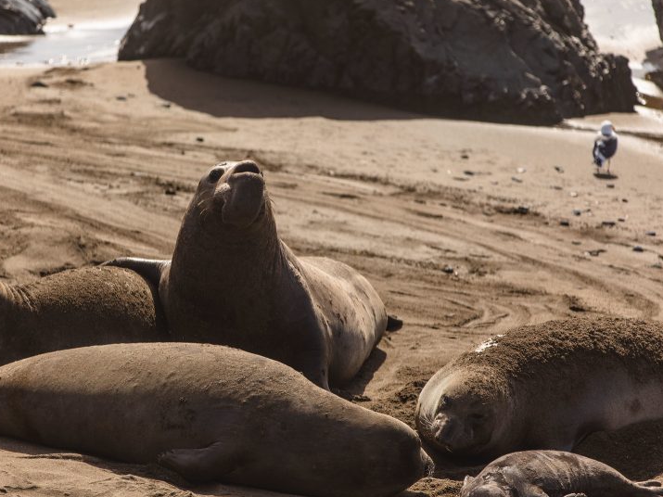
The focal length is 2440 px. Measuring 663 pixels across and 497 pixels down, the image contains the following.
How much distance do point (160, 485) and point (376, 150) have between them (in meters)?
16.5

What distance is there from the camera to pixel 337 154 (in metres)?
24.2

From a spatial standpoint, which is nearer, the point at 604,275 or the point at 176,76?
the point at 604,275

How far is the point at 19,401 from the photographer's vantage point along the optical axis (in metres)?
9.98

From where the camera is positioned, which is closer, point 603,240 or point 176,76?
point 603,240

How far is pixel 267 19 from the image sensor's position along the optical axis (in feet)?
99.5

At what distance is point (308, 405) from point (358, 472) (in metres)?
0.39

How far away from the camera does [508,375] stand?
11.1 meters

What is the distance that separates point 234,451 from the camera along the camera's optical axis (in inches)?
358

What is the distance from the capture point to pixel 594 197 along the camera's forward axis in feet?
73.8

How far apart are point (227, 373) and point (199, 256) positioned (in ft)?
8.11

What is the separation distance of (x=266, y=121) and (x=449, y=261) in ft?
28.6

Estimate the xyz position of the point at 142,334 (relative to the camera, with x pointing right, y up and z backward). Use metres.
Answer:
(-0.92, -0.42, -11.91)

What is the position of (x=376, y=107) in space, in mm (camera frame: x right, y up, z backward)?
(533, 1693, -29238)

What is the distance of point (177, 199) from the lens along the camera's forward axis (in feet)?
65.5

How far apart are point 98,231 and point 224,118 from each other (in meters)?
8.69

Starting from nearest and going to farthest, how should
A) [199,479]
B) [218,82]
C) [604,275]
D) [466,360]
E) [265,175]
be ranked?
[199,479], [466,360], [604,275], [265,175], [218,82]

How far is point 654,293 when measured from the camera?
17.2m

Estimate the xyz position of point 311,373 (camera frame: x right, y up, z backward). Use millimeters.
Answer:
(-98, -598, -11711)

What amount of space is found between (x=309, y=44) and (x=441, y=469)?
2014 cm

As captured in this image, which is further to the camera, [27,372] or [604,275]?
[604,275]

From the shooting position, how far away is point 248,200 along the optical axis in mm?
11367

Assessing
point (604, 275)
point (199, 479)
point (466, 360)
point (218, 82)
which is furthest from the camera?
point (218, 82)
